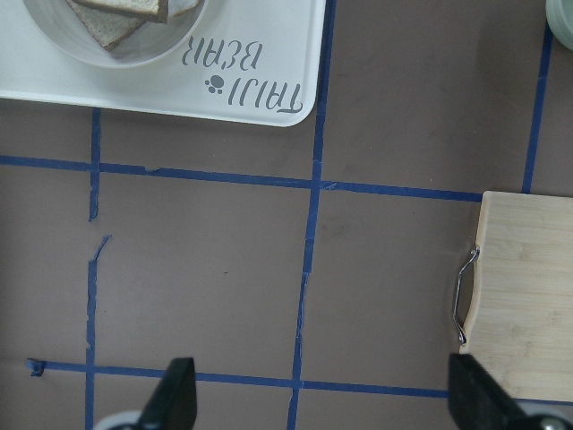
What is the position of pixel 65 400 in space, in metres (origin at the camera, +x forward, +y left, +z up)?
(0.494, 0.266, -0.222)

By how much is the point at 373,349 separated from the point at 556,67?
0.375m

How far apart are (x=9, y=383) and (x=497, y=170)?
0.619 m

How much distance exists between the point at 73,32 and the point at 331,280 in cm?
39.1

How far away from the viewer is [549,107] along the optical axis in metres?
0.456

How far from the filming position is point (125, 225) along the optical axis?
18.39 inches

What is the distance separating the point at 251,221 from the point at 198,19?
22.3cm

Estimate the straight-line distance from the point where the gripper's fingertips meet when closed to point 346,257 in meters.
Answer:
0.322

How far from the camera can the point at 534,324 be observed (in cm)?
47.3

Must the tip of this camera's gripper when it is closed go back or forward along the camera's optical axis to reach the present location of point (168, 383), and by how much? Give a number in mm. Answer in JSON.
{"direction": "back", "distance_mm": 35}

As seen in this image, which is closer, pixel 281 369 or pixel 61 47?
pixel 61 47

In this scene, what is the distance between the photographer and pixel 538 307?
0.470 metres

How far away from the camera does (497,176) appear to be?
0.466m

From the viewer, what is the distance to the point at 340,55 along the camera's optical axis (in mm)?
448

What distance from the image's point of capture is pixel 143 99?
0.451m

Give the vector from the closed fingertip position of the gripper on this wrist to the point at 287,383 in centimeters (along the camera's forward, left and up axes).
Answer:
(33.8, 1.2, -14.4)

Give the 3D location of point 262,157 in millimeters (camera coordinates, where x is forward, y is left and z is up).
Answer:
(462, 28, 64)

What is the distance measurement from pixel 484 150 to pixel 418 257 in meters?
0.139

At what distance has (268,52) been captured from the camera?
1.462ft

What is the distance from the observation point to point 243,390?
1.633 feet

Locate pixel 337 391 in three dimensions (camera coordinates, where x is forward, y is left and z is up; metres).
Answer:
(0.500, -0.058, -0.211)

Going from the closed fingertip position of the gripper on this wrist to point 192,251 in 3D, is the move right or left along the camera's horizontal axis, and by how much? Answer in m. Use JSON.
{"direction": "left", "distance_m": 0.121}

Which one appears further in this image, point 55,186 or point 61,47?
point 55,186

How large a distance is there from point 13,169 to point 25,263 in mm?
106
